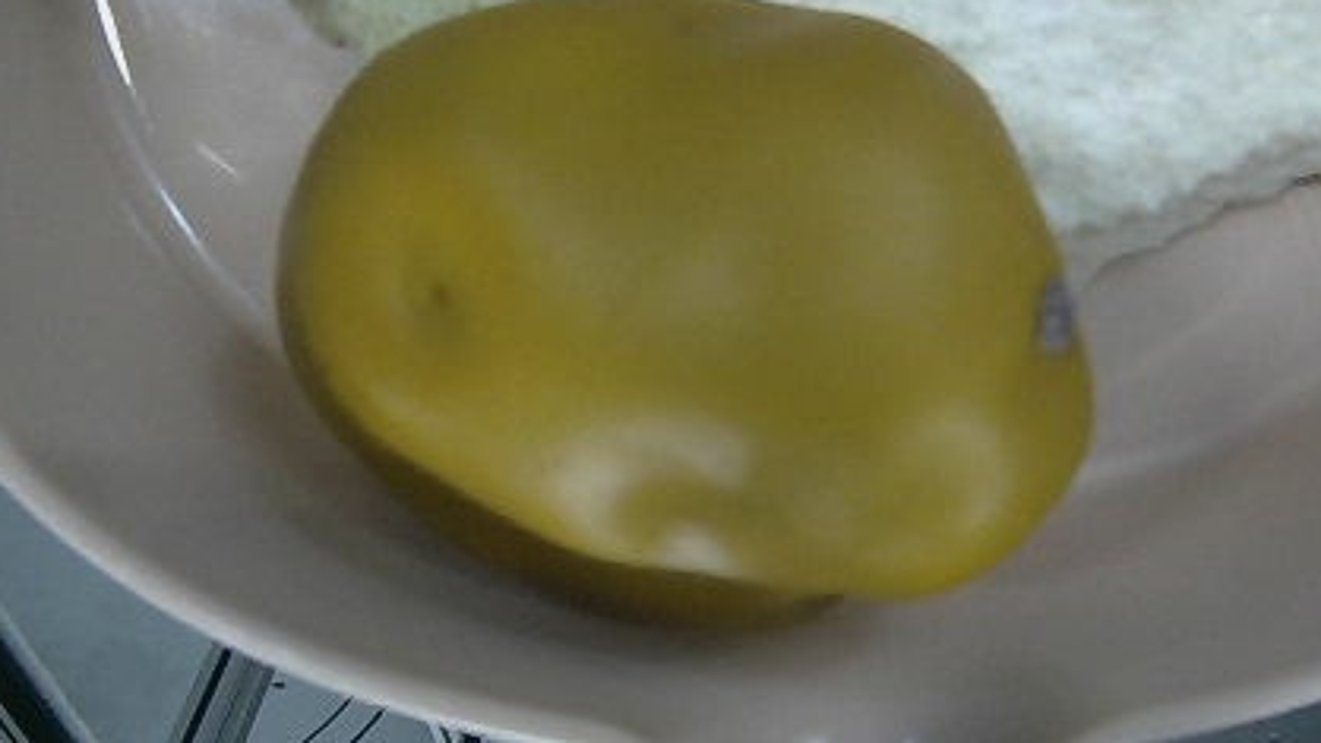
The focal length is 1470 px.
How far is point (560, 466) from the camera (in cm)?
14.1
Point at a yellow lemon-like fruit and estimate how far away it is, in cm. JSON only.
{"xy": [668, 279], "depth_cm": 13.8}
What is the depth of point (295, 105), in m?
0.189
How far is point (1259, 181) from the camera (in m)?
0.185
